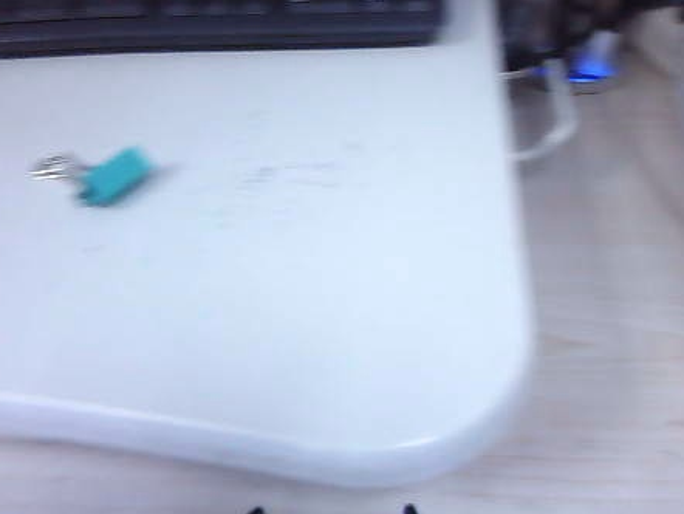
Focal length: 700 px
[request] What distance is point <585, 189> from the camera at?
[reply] 35.0 cm
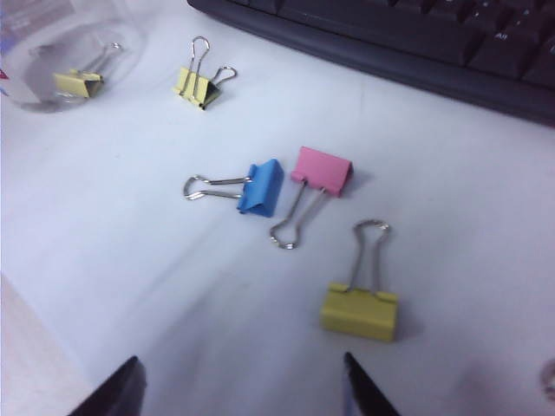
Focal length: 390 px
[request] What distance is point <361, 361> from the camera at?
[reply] 13.8 cm
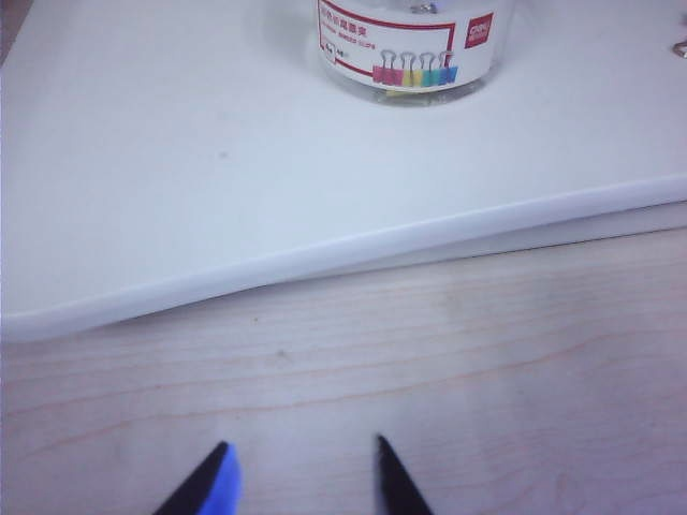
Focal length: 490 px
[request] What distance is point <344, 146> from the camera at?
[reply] 22.6 cm
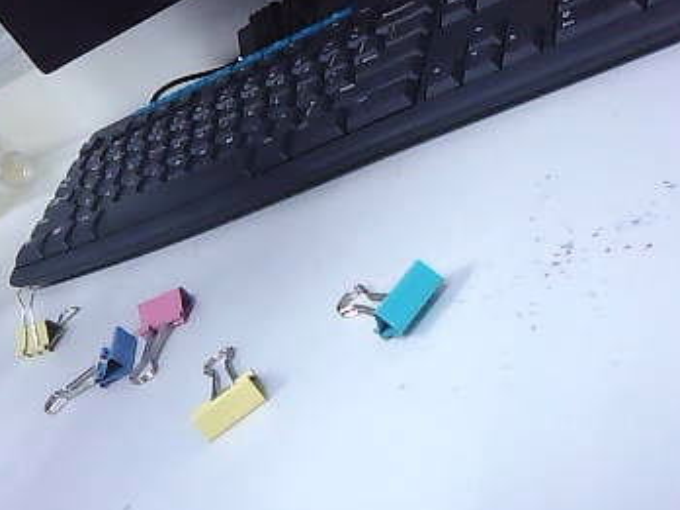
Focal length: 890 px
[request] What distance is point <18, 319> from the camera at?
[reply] 53.0 cm
